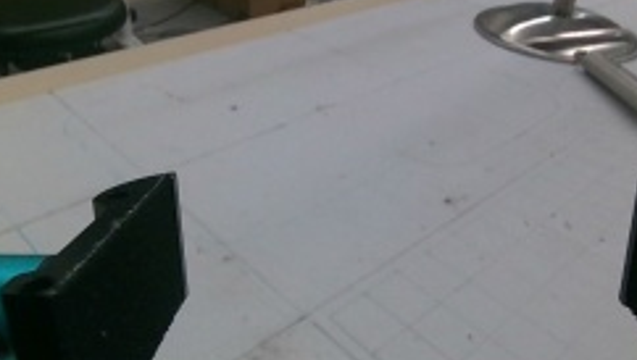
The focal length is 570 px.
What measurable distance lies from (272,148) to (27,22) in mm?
928

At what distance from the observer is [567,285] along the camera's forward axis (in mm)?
239

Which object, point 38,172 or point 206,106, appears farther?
point 206,106

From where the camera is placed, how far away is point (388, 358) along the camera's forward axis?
0.676ft

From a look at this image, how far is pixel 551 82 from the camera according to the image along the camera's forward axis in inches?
16.43

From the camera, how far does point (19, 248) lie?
0.251 m

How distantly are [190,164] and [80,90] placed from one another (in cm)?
12.3

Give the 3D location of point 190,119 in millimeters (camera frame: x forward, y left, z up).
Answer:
(351, 77, 37)

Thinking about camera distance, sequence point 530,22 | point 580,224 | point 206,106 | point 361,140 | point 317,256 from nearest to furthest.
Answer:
point 317,256, point 580,224, point 361,140, point 206,106, point 530,22

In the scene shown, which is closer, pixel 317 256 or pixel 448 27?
pixel 317 256

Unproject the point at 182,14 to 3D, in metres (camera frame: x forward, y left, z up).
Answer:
(2.446, 0.570, 0.701)

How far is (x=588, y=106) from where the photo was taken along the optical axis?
1.264 feet

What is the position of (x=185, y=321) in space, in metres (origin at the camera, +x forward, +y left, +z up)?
(0.219, 0.050, -0.054)

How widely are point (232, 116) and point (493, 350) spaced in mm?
215

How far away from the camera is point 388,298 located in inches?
9.09

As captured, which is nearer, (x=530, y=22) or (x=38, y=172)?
(x=38, y=172)

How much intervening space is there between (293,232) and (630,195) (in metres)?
0.181

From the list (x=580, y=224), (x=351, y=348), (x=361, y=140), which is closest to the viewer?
(x=351, y=348)

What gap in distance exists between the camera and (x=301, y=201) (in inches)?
11.24

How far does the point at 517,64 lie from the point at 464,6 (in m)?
0.148

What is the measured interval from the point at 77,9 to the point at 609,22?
3.206 feet

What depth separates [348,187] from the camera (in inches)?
11.63

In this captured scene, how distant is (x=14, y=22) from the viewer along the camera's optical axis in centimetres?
105.7
